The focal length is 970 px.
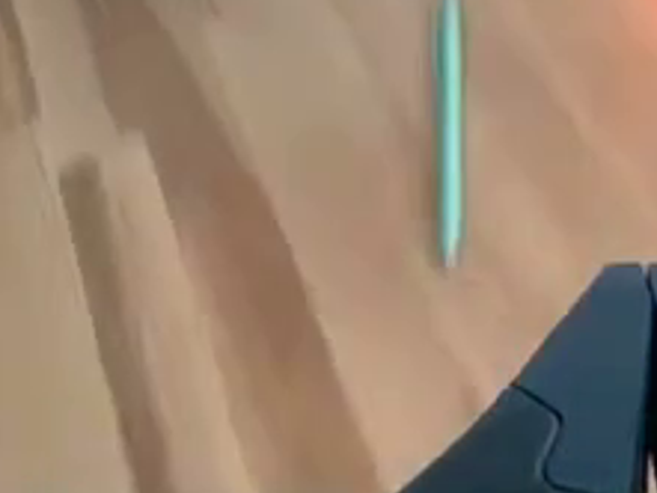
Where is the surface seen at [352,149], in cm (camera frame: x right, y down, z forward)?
(1.2, -4.4, 44.1)

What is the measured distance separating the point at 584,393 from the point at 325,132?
1.260 feet

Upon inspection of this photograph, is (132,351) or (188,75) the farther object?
(188,75)

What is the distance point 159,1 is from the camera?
0.53 meters

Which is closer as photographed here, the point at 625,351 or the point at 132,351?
the point at 625,351

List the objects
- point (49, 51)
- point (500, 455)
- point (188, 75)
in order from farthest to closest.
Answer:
point (49, 51), point (188, 75), point (500, 455)

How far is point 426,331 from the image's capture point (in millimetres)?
386

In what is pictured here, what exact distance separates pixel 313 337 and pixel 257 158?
97 millimetres

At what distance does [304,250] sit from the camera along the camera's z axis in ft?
1.39

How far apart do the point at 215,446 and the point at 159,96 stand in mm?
184

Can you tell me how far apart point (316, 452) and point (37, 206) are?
195mm

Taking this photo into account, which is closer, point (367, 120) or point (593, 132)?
point (593, 132)

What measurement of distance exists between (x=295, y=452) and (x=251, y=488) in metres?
0.02

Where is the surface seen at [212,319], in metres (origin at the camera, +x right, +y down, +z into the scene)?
(-0.044, 0.029, 0.426)

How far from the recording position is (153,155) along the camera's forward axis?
481 mm

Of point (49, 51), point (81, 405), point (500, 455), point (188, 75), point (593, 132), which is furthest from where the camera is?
point (49, 51)

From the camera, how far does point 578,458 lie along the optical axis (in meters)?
0.06

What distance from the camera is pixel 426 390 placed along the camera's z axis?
37.5 centimetres

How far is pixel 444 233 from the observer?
401mm

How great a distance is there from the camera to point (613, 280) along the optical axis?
98mm

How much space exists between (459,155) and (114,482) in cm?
18.4

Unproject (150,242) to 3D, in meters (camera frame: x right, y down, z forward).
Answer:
(-0.074, -0.003, 0.458)

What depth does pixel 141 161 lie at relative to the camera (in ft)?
1.58
